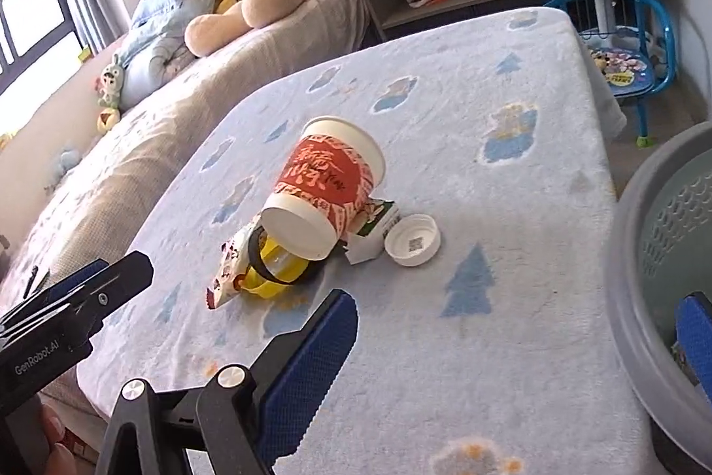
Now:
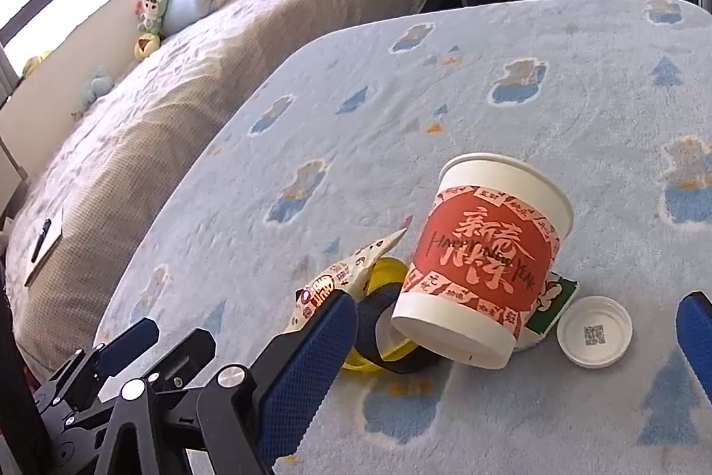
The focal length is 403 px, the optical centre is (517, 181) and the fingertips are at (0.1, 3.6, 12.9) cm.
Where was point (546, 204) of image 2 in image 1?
[356, 142]
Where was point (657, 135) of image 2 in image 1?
[488, 108]
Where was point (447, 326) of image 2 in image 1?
[280, 207]
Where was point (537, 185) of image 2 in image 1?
[352, 132]
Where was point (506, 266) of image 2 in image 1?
[321, 174]
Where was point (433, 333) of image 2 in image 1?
[280, 223]
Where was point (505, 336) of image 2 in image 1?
[319, 217]
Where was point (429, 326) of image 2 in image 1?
[274, 212]
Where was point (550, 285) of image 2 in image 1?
[376, 206]
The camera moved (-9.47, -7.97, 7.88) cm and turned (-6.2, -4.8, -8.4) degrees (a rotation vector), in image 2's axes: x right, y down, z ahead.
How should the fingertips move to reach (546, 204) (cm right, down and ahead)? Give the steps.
In image 1: (356, 142)
Lens distortion: too large to triangulate
Estimated depth ≈ 17.8 cm
Right of the camera = (x - centre x) * depth / focal length = (546 - 517) * 17.8 / 403 = 1.3 cm
Down from the camera = (y - centre y) * depth / focal length = (204 - 181) * 17.8 / 403 = 1.0 cm
From the fingertips = (right, down, depth) - fingertips = (1.3, 1.0, 17.8) - (0.1, 3.6, 12.9) = (1.2, -2.6, 4.9) cm
Between the fingers? no
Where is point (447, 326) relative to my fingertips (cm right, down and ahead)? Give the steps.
In image 1: (280, 207)
Lens distortion: significant, but it mostly cancels in the depth
With the camera's turn undone = (280, 207) rotated by (6.2, 4.8, 8.4) degrees = (325, 132)
Shift in y = 132 - 326 = -194 px
Pixels from centre = 132 - 181 = -49 px
Depth = (focal length * move down - pixels from centre * move ahead) / shift = (403 * (-7.97) - (-49) * 7.88) / (-194) = (-3211.91 - (-386.12)) / (-194) = -2825.79 / (-194) = 14.6 cm
Right of the camera ≈ -2.7 cm
Down from the camera ≈ 5.5 cm
From the fingertips = (right, down, depth) - fingertips = (-2.7, 5.5, 14.6) - (0.1, 3.6, 12.9) = (-2.8, 1.9, 1.7) cm
Between the fingers? no
